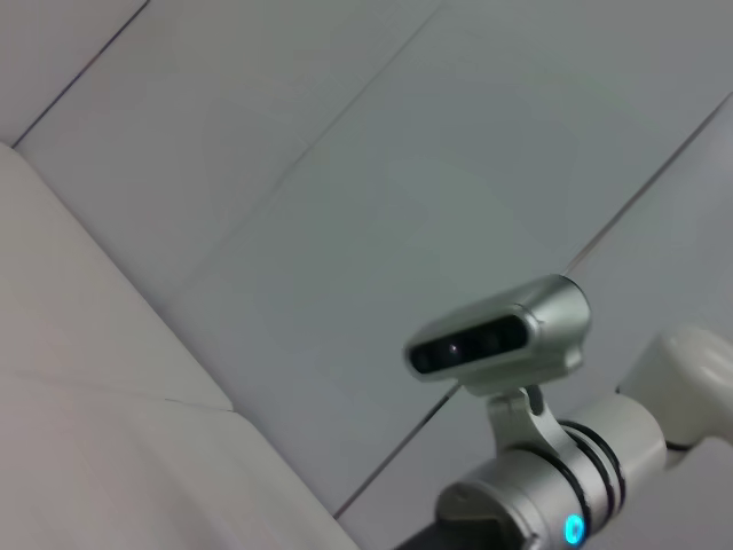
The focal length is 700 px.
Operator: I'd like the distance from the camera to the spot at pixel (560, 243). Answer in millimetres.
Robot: 817
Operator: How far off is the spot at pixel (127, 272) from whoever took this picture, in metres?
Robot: 0.959
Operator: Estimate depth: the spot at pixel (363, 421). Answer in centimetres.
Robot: 83.2
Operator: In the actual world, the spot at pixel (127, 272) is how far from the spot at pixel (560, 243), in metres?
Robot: 0.570
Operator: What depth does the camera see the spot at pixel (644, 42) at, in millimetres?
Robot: 837
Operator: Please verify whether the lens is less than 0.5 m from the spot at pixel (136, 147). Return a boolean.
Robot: False
